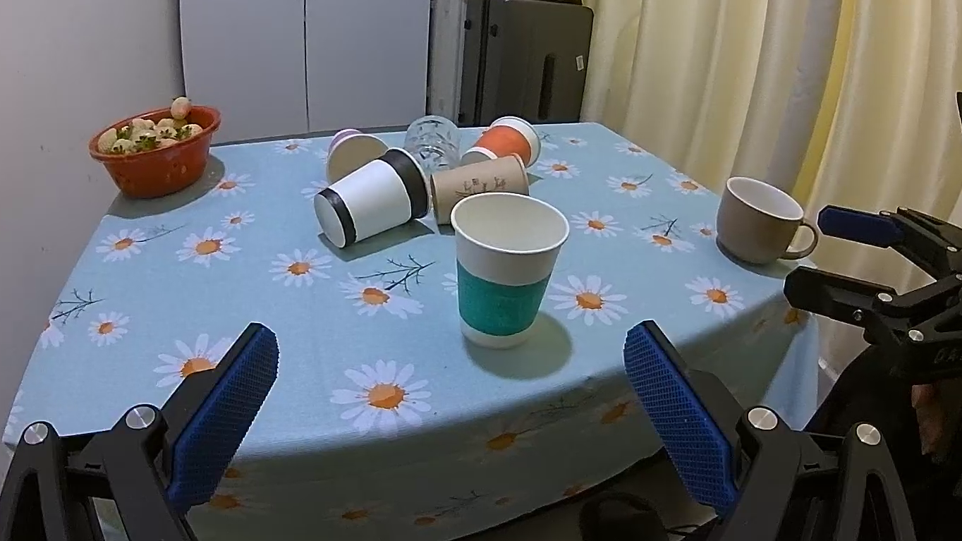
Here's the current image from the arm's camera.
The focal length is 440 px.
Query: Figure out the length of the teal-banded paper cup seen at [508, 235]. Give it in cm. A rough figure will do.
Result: 11 centimeters
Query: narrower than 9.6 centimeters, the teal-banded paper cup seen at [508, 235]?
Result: yes
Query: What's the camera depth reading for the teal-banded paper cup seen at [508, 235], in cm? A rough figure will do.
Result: 30 centimeters
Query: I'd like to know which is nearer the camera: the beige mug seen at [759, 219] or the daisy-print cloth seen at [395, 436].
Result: the daisy-print cloth
